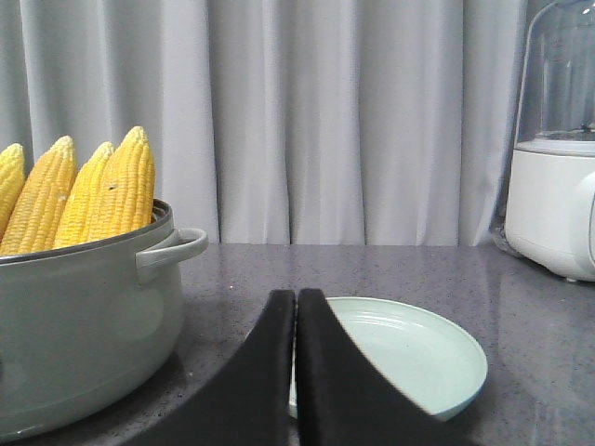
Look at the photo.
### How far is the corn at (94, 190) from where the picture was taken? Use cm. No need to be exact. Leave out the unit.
43

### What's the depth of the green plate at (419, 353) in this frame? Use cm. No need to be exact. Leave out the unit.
40

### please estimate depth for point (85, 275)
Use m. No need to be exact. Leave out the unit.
0.30

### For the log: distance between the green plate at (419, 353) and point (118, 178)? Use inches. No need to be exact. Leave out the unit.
12

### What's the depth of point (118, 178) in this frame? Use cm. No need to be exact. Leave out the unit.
40

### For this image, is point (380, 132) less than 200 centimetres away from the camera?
Yes

